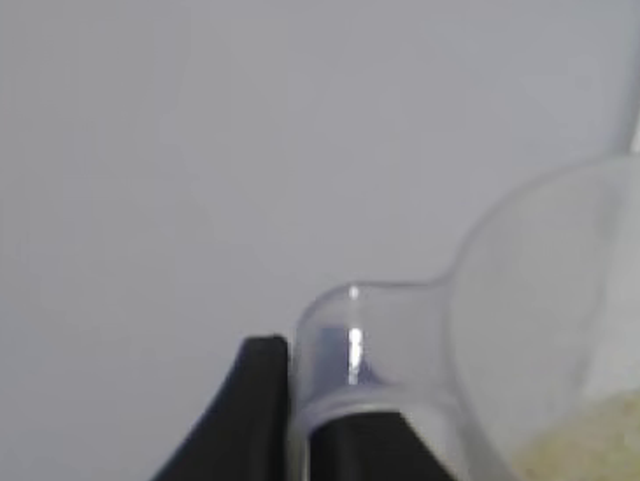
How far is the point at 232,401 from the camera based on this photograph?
0.329ft

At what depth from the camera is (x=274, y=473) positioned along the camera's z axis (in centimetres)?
9.2

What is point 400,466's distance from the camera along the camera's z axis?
88 mm

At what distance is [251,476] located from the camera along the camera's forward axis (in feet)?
0.282

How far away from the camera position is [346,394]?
0.102 meters

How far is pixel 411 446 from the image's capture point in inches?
3.63

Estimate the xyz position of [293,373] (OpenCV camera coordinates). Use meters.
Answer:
(-0.003, 0.016, 0.109)

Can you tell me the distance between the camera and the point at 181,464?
0.290ft

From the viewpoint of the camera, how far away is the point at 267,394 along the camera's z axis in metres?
0.102

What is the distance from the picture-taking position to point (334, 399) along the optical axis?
0.101 meters
